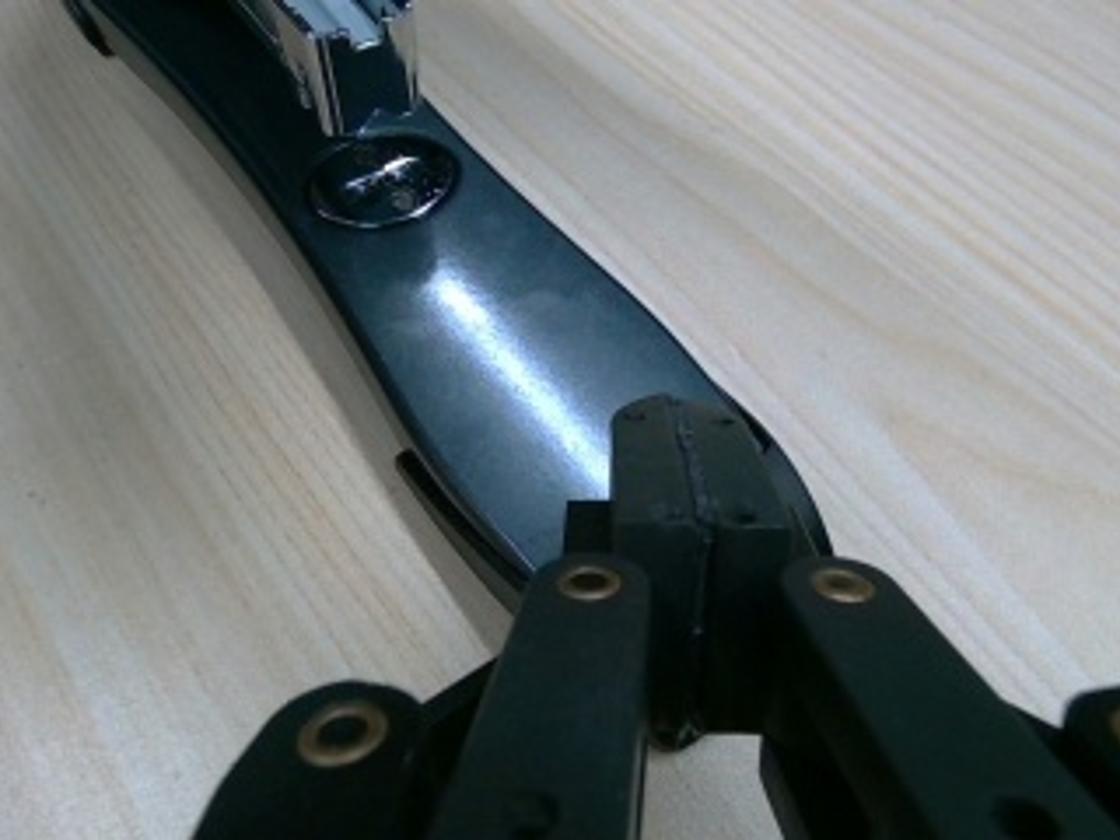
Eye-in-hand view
The estimated width of the metal anvil is 1.0 in.
The metal anvil has a depth from the camera of 5.7 in.
